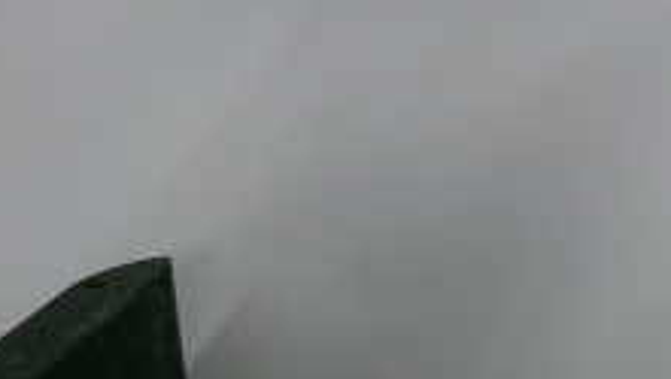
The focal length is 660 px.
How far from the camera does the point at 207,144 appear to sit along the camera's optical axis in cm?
12.0

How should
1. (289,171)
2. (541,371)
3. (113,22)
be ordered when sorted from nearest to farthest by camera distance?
(541,371) < (289,171) < (113,22)

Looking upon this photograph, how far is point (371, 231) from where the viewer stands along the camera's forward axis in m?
0.108

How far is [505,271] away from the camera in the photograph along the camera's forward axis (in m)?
0.101

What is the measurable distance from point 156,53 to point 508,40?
0.065 meters

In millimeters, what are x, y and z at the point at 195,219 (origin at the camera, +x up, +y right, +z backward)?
(-5, -22, -113)

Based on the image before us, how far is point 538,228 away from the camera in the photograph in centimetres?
10.4

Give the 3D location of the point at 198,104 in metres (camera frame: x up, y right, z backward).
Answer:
(0.015, -0.024, -0.124)

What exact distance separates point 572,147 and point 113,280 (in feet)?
0.245

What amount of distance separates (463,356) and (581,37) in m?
0.064

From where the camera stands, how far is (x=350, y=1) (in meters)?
0.130

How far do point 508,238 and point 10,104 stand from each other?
0.092m

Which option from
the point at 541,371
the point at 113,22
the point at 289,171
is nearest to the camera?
the point at 541,371

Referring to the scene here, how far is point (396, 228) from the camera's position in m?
0.107

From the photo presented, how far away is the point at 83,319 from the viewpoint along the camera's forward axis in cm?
7.1

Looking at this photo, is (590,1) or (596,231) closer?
(596,231)

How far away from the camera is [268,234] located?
4.33 inches

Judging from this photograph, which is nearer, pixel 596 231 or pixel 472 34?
pixel 596 231

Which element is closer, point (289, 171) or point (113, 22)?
point (289, 171)

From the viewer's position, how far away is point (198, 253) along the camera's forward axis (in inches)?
4.34

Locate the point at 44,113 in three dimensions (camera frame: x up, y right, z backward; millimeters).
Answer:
(13, -51, -127)

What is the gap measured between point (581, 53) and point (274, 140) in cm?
5.8
